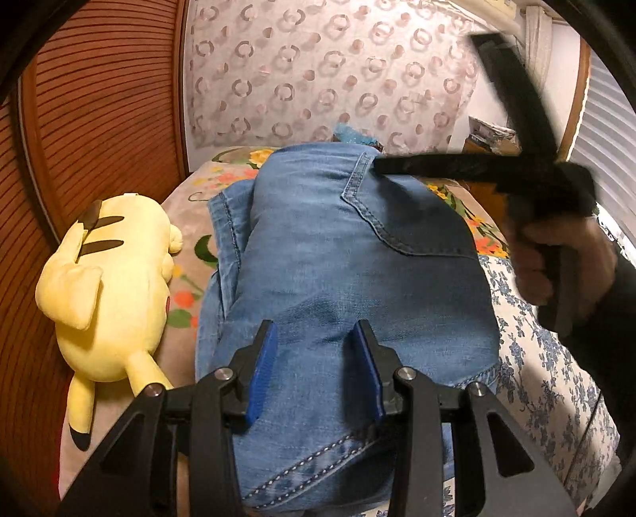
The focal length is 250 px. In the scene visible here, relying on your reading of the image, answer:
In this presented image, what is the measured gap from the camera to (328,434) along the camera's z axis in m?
0.077

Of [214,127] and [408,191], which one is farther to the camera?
[214,127]

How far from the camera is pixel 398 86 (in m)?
1.427

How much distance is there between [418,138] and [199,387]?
2155mm

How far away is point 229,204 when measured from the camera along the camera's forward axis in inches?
8.31

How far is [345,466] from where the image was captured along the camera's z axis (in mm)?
67

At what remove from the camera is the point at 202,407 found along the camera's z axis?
57mm

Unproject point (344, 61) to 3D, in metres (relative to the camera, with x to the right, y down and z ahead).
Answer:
(0.209, -1.462, 1.307)

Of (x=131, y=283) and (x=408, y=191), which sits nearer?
(x=408, y=191)

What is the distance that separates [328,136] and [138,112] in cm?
149.0

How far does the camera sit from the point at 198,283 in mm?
467

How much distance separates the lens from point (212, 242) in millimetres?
560

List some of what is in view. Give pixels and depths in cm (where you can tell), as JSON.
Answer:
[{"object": "blue denim pants", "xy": [338, 247], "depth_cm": 15.0}, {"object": "wooden wardrobe", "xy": [99, 119]}, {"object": "blue-and-white sheet", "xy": [548, 377]}, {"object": "yellow plush toy", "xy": [111, 286], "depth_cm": 27.4}]

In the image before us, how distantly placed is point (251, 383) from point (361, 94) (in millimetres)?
1972

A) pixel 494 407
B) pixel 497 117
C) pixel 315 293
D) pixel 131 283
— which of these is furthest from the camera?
pixel 497 117

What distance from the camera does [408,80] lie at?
137.9 cm

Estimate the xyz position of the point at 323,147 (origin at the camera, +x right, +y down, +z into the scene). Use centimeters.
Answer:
(0.8, -12.2, 23.6)

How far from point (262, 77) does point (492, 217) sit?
2.010 m
